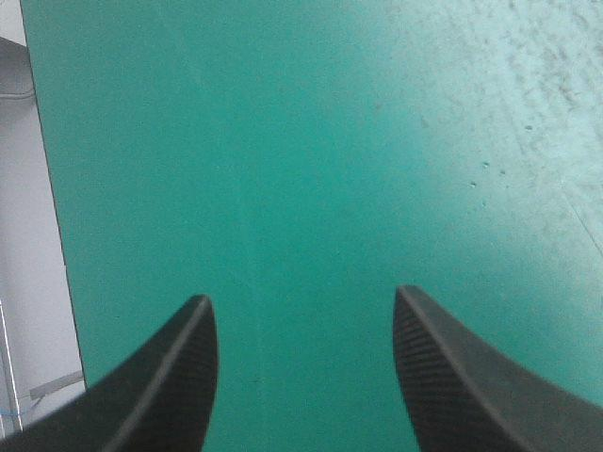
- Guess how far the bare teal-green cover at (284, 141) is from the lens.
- 32.9 centimeters
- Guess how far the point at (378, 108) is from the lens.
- 30.1 centimeters
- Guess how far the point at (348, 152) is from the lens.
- 30.8 centimeters
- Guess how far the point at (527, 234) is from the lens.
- 25.6 centimeters
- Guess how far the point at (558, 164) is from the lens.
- 25.3 centimeters
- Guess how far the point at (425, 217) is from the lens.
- 28.2 centimeters
